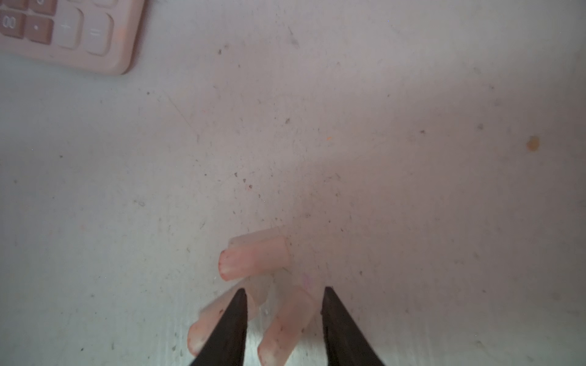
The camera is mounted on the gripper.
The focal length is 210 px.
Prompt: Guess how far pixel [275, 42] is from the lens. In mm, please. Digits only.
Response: 129

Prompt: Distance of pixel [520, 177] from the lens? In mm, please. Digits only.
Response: 108

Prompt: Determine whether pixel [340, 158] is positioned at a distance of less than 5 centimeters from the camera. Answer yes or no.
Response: no

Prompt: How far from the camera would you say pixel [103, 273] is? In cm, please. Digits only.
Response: 12.4

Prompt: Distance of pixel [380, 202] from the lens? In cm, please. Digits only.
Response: 11.3

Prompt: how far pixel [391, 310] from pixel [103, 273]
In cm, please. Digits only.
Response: 16.7

